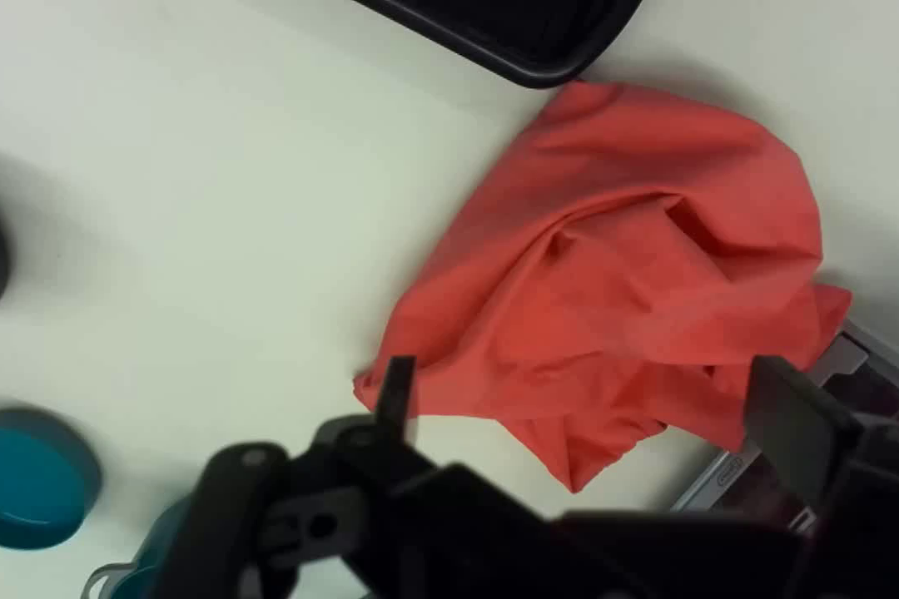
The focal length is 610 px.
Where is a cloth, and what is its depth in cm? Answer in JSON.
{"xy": [613, 279], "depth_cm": 32.1}
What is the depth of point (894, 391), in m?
0.37
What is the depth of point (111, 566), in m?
0.42
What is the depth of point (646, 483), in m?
0.52
